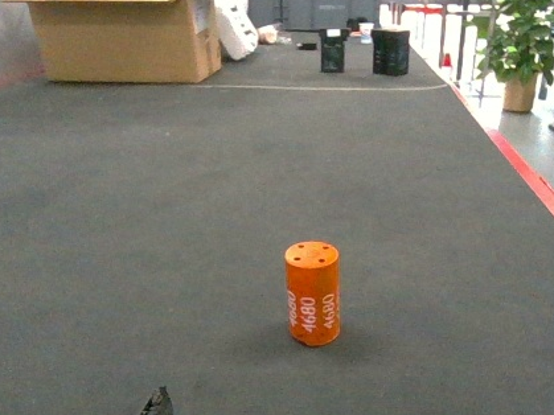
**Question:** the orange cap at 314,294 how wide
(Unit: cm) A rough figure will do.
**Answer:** It measures about 4 cm.

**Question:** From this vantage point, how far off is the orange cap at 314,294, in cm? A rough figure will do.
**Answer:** Its depth is about 42 cm.

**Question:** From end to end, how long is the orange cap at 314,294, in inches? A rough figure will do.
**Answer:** 4 in end to end.

